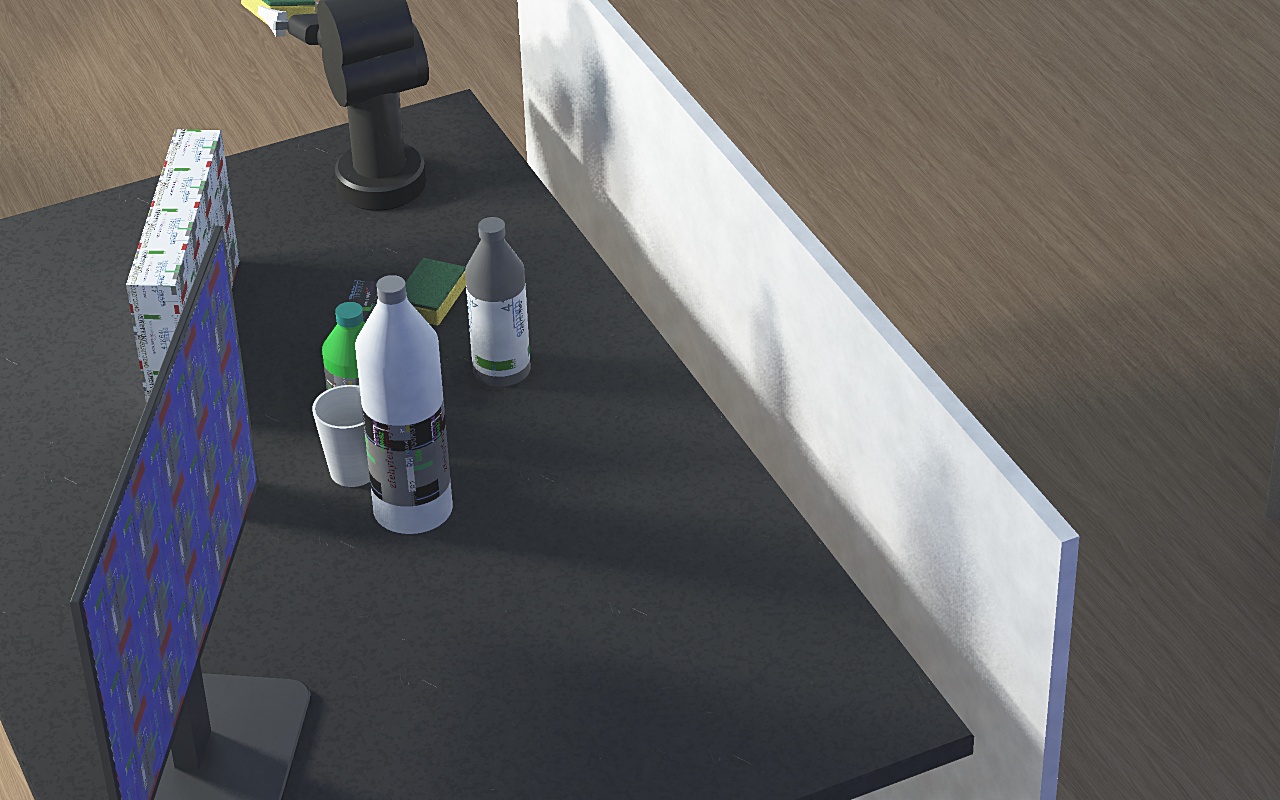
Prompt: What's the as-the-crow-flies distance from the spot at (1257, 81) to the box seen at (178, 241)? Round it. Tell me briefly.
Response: About 2.3 meters.

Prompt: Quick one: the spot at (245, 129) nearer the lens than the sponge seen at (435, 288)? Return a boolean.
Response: False

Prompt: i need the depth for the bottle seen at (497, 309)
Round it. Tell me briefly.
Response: Roughly 3.4 meters.

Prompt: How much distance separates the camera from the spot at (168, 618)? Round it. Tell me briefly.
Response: The depth is 2.8 meters.

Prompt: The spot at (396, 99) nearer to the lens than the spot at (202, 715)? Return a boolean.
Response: False

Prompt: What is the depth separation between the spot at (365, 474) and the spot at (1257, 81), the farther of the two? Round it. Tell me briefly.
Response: by 1.7 meters

